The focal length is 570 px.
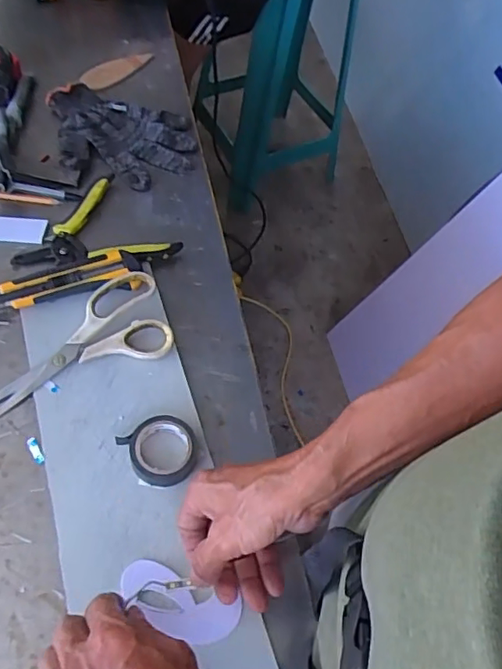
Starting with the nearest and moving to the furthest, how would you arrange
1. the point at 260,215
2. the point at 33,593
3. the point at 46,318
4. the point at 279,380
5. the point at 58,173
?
the point at 33,593
the point at 46,318
the point at 58,173
the point at 279,380
the point at 260,215

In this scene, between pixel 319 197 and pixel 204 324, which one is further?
pixel 319 197

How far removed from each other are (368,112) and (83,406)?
155.4cm

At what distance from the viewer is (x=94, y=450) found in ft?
1.62

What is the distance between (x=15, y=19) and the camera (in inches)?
31.46

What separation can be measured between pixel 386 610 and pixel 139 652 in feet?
0.48

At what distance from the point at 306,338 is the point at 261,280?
0.655 feet

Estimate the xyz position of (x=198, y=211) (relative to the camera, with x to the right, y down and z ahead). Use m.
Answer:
(-0.061, -0.144, 0.655)

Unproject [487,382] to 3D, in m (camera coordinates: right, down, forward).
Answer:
(0.153, 0.031, 0.373)

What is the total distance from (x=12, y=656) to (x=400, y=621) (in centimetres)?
30.0

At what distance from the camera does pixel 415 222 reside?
5.791 feet

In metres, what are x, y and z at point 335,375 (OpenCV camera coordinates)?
(0.210, 0.101, 1.428)

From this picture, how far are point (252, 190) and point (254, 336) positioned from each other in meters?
0.41

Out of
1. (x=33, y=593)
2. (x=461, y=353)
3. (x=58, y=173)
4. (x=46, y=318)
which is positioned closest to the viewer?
(x=461, y=353)

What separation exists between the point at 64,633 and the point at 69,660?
3.1cm

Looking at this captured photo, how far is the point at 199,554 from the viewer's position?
0.40 meters

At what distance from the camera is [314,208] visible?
1.72 m

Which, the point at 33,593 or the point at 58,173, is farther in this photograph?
the point at 58,173

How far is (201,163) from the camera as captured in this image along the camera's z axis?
69.8 centimetres

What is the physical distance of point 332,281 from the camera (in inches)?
62.33

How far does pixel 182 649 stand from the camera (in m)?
0.35

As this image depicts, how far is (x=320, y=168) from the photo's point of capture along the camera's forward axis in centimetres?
171.6

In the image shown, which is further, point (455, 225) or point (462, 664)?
point (455, 225)
